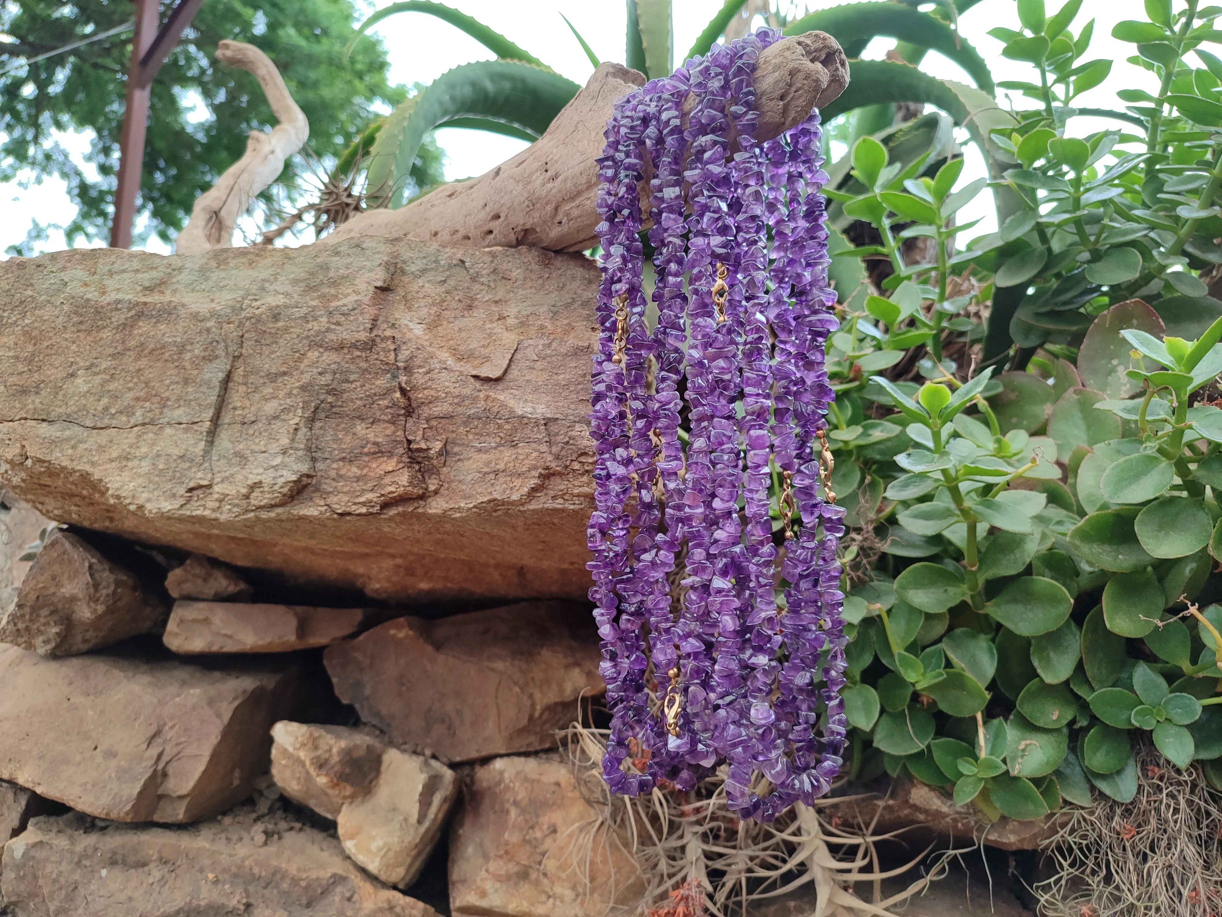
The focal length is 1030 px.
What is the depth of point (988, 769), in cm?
30.0
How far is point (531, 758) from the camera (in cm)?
37.3
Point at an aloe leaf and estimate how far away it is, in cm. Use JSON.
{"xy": [466, 104], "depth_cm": 52.2}
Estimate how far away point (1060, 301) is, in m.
0.379
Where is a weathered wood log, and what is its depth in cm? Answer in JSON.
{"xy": [571, 153], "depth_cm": 35.3}
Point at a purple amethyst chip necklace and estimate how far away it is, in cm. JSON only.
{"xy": [729, 458], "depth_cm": 27.7}
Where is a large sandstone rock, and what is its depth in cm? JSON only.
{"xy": [473, 678], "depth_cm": 38.5}
